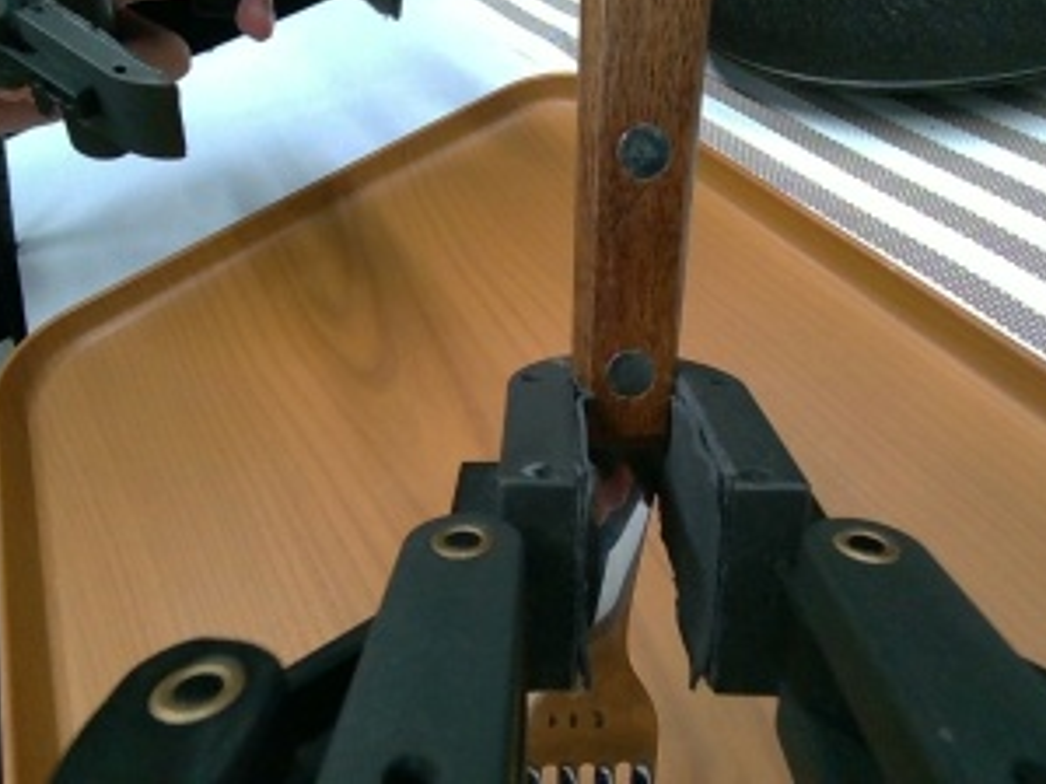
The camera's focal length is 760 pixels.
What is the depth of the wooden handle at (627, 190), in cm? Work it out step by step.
Physical size ≈ 1.2 cm
Edges: (580, 186), (692, 197)
Size in the image = √((692 − 580)² + (197 − 186)²) = 113 px
Distance = focal length × physical size / size in the image = 760 × 1.2 / 113 = 8.1 cm
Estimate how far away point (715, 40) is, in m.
0.309
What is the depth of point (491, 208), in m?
0.299
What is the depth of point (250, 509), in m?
0.230
